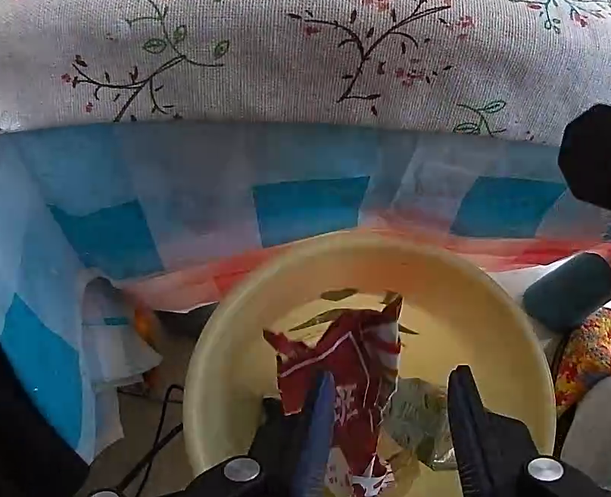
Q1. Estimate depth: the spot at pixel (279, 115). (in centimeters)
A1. 14.9 cm

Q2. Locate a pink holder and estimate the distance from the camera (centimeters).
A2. No pink holder visible

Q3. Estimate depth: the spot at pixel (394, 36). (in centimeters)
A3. 13.1 cm

